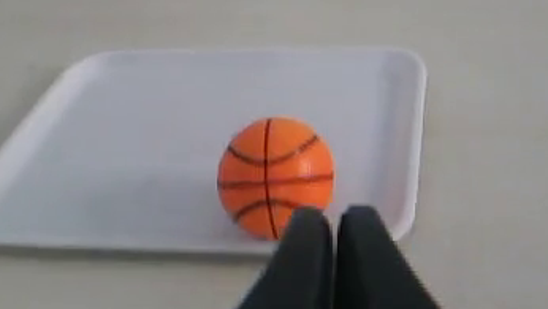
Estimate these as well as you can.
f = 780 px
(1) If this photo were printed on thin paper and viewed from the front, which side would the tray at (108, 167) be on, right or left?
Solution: left
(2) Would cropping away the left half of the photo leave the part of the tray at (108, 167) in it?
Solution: no
